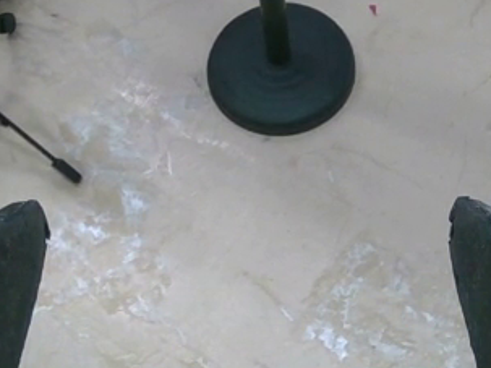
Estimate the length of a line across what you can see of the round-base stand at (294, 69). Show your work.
True span ≈ 10.7 cm
Opposite edges: (208, 69), (354, 69)
Span in pixels = 354 − 208 = 146 px
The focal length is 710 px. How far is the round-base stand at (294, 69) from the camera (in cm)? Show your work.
Distance from the camera = focal length × true span ÷ span in pixels = 710 × 10.7 ÷ 146 = 52.0 cm
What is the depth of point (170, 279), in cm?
46.5
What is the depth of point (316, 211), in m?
0.476
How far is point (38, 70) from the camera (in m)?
0.556
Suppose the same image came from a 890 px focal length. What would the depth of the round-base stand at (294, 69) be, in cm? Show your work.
Distance from the camera = focal length × true span ÷ span in pixels = 890 × 10.7 ÷ 146 = 65.2 cm
